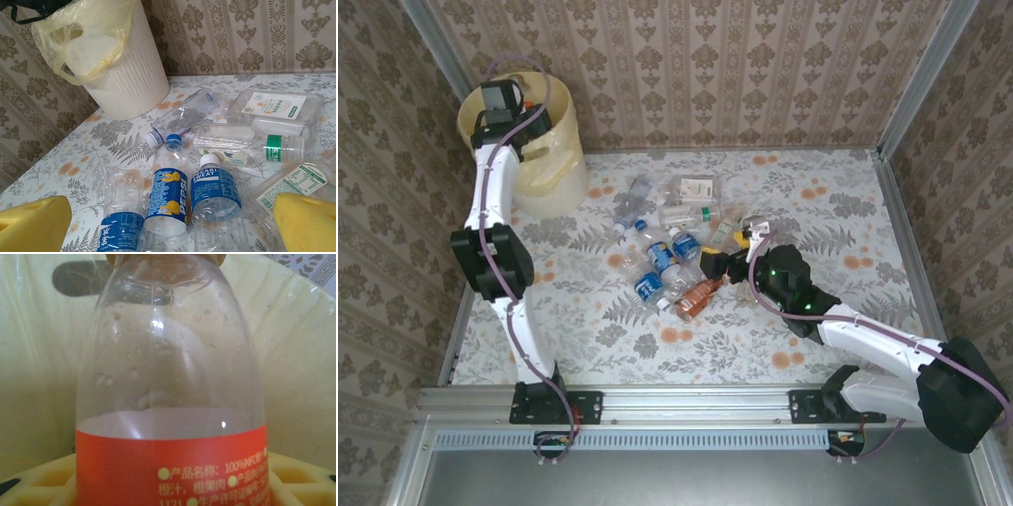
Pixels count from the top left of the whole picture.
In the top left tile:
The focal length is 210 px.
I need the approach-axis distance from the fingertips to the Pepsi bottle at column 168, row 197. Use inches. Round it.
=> 5
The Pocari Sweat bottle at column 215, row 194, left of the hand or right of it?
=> right
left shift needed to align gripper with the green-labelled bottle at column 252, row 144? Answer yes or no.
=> no
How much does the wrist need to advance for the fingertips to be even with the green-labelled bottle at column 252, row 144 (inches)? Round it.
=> 8
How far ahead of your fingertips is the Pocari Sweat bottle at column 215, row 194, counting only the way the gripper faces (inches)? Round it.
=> 5
